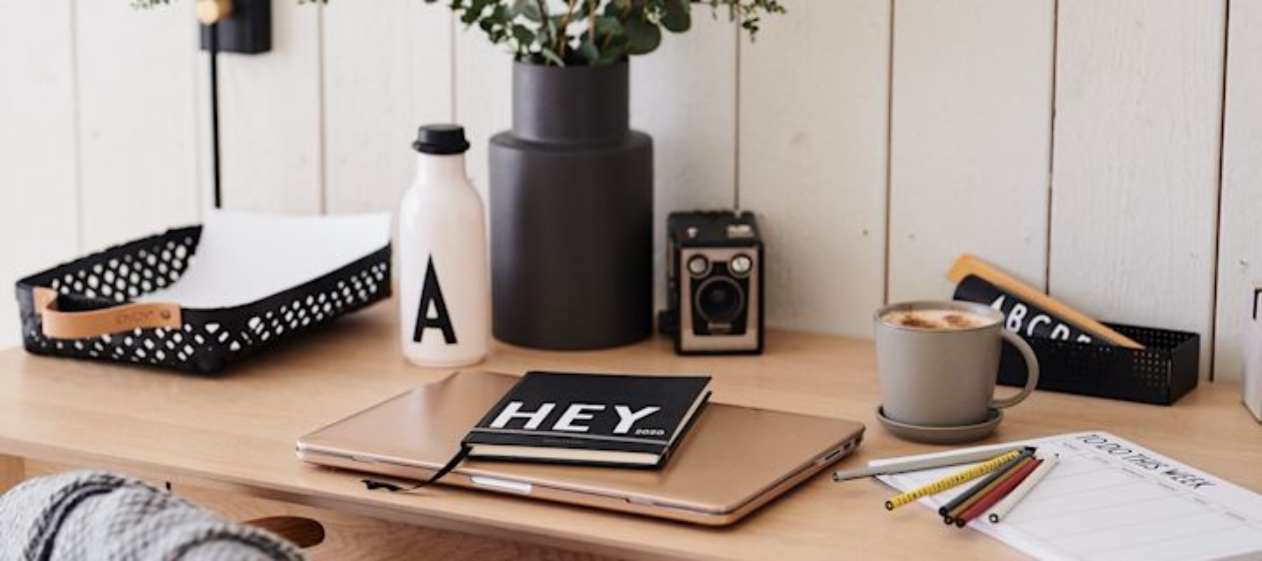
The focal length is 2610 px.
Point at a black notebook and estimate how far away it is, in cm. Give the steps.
Location: (589, 419)
Endpoints: (465, 437), (700, 409)
Size in the image = sqrt((700 - 465)^2 + (437 - 409)^2) = 237 px
Actual size: about 14.4 cm
Depth = focal length * actual size / size in the image = 2610 * 14.4 / 237 = 158.6 cm
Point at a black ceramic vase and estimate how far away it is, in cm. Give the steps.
Location: (570, 214)
Endpoints: (570, 67), (574, 347)
Size in the image = sqrt((574 - 570)^2 + (347 - 67)^2) = 280 px
Actual size: about 19.4 cm
Depth = focal length * actual size / size in the image = 2610 * 19.4 / 280 = 180.8 cm
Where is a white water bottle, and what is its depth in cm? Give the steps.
Location: (442, 256)
Endpoints: (439, 125), (446, 367)
Size in the image = sqrt((446 - 439)^2 + (367 - 125)^2) = 242 px
Actual size: about 16.4 cm
Depth = focal length * actual size / size in the image = 2610 * 16.4 / 242 = 176.9 cm
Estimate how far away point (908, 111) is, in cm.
182.0
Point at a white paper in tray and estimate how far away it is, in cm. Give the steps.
Location: (270, 255)
Endpoints: (139, 298), (389, 223)
Size in the image = sqrt((389 - 139)^2 + (298 - 223)^2) = 261 px
Actual size: about 19.3 cm
Depth = focal length * actual size / size in the image = 2610 * 19.3 / 261 = 193.0 cm
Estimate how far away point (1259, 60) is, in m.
1.706
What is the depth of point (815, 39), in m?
1.836
